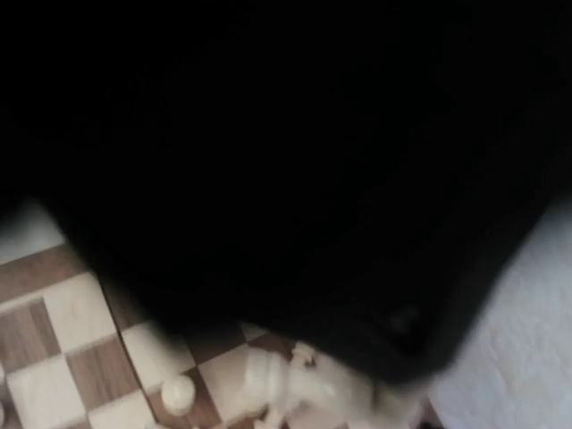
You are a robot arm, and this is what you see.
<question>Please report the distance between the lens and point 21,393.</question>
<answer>19 cm</answer>
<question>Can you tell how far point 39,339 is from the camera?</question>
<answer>20 cm</answer>
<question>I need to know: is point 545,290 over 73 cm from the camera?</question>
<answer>no</answer>
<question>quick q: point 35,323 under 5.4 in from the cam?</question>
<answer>no</answer>
